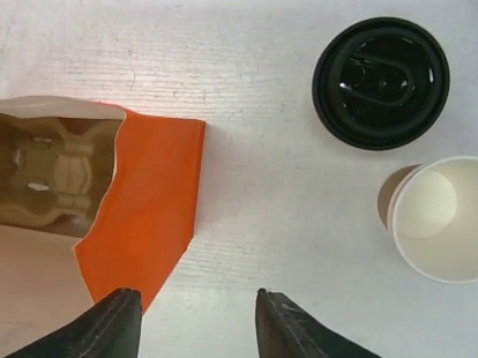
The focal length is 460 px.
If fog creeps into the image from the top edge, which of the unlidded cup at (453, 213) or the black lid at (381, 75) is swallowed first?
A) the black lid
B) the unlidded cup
A
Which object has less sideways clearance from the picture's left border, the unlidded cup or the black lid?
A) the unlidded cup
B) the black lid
B
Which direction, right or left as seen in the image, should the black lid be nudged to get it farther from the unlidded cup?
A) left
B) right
A
